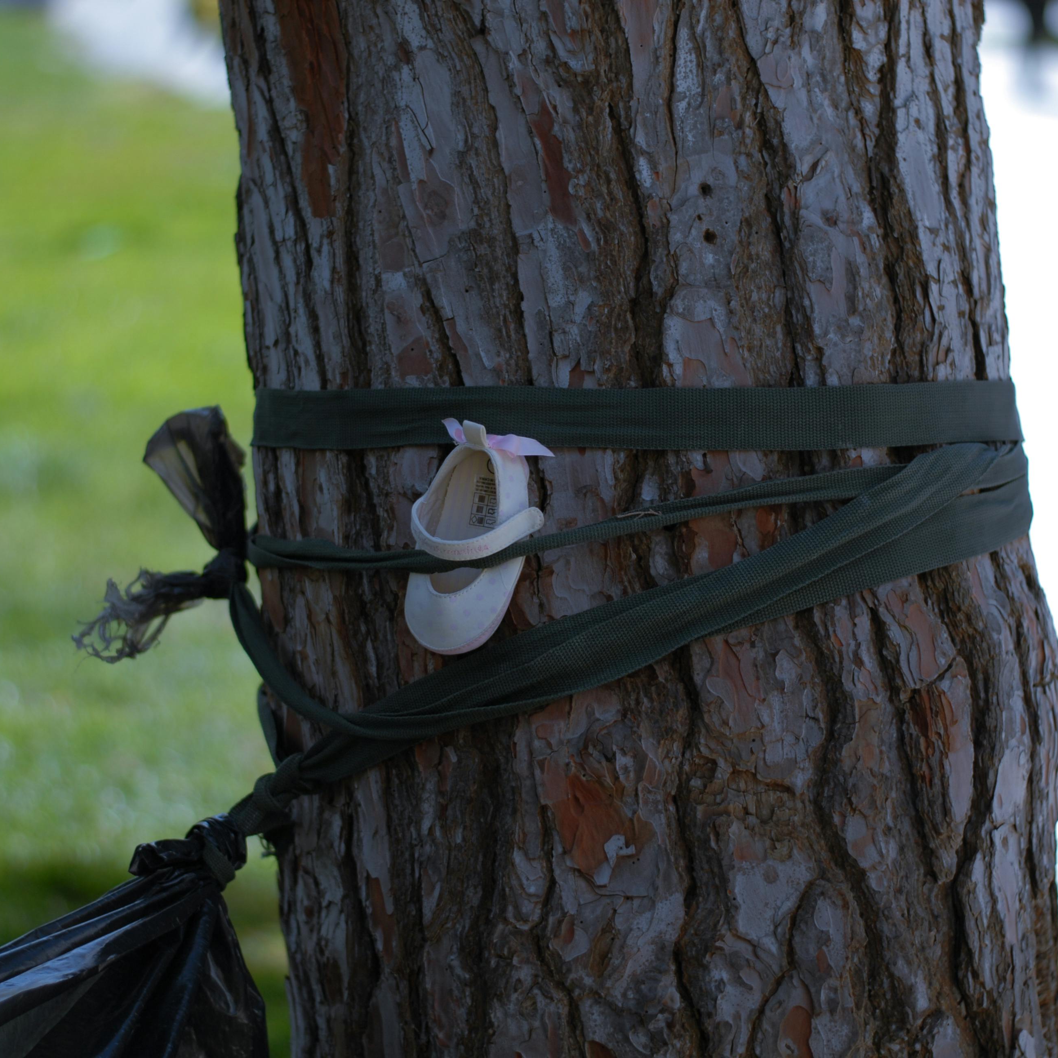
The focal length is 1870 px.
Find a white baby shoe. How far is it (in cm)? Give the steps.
Pixel: (471, 532)
Edges: (443, 652), (495, 434)
Size in the image = √((495 − 443)² + (652 − 434)²) = 224 px
Real size ≈ 11.3 cm
Distance from the camera = focal length × real size / size in the image = 1870 × 11.3 / 224 = 94.3 cm
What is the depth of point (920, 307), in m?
0.977
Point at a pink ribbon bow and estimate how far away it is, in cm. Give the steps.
Pixel: (498, 440)
Edges: (441, 421), (553, 453)
Size in the image = √((553 − 441)² + (453 − 421)²) = 116 px
Real size ≈ 5.8 cm
Distance from the camera = focal length × real size / size in the image = 1870 × 5.8 / 116 = 93.5 cm
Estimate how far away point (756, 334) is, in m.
0.948
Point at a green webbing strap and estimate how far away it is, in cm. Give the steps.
Pixel: (654, 620)
Edges: (237, 810), (1021, 487)
Size in the image = √((1021 − 237)² + (810 − 487)²) = 848 px
Real size ≈ 43.2 cm
Distance from the camera = focal length × real size / size in the image = 1870 × 43.2 / 848 = 95.3 cm
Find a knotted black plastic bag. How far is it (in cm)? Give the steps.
Pixel: (215, 514)
Edges: (120, 660), (225, 416)
Size in the image = √((225 − 120)² + (660 − 416)²) = 266 px
Real size ≈ 16.7 cm
Distance from the camera = focal length × real size / size in the image = 1870 × 16.7 / 266 = 117.4 cm
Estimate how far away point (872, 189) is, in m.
0.962
